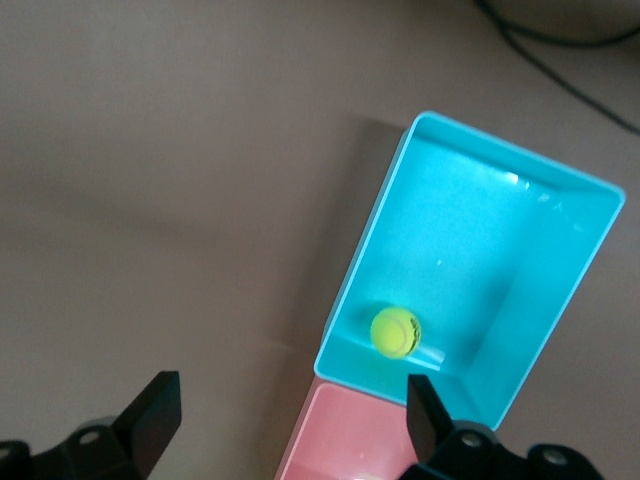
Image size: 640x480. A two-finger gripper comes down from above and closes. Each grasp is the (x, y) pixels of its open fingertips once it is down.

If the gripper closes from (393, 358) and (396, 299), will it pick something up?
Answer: No

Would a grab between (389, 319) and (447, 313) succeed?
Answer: No

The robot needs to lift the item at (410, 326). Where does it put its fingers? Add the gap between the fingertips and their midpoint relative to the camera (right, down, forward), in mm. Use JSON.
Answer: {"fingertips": [[362, 328], [426, 331]], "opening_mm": 86, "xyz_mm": [97, 118, 518]}

